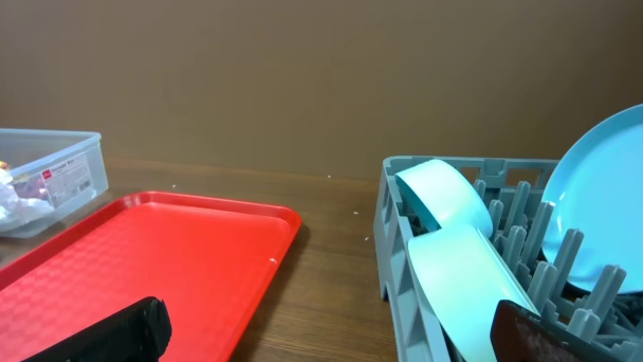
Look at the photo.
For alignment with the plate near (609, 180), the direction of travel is right.
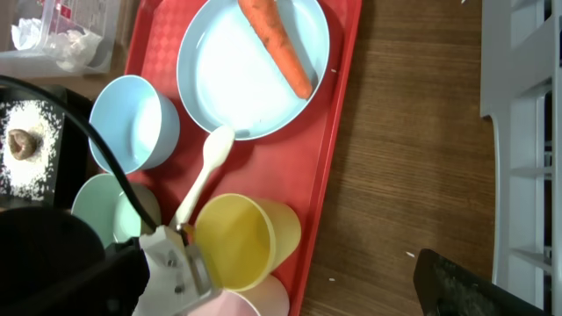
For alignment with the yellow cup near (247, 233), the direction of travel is left.
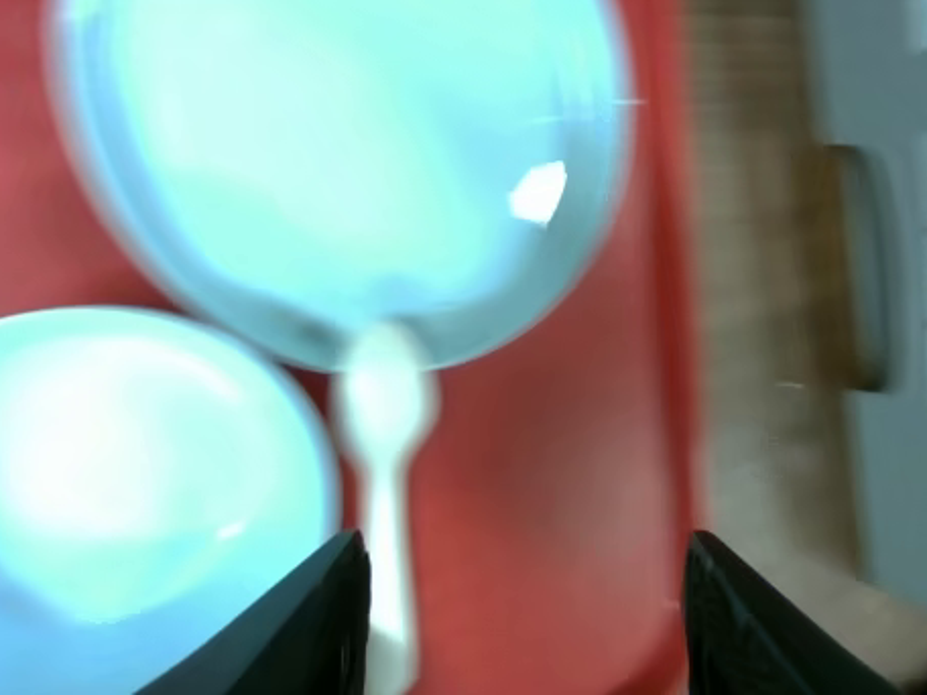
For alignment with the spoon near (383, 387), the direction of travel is left.
